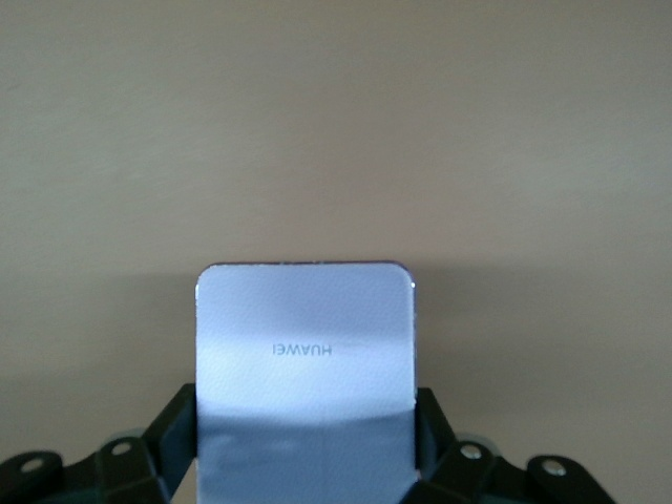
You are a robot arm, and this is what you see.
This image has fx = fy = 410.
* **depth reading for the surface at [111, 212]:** 8.2 inches
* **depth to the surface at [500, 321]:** 9.7 inches
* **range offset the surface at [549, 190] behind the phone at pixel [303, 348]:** 4.2 inches
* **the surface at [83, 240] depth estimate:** 8.2 inches
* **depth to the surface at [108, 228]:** 8.3 inches
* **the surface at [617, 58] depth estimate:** 9.6 inches
